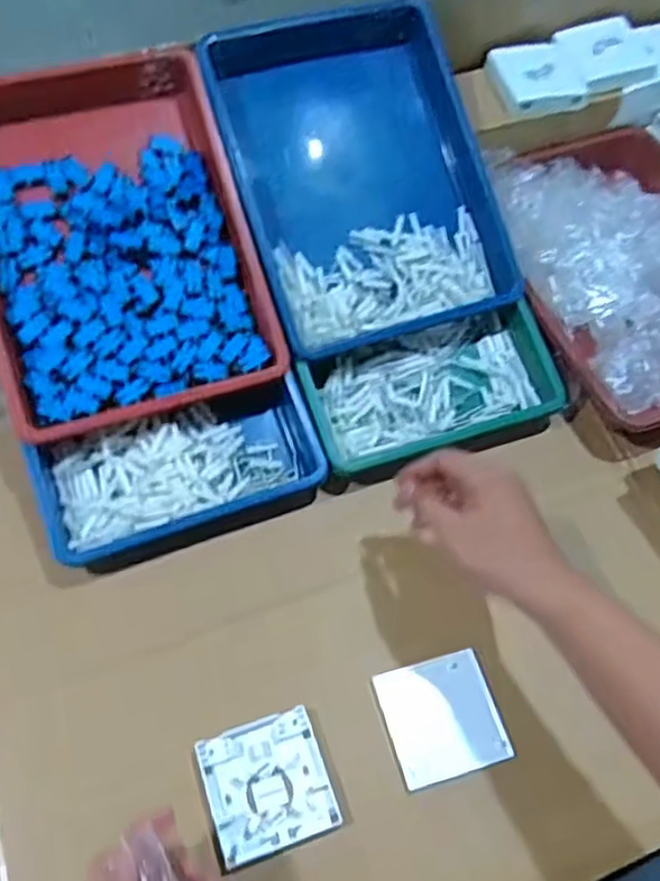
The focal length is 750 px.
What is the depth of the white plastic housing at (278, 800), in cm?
55.5
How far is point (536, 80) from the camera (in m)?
0.791
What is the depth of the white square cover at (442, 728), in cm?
58.5
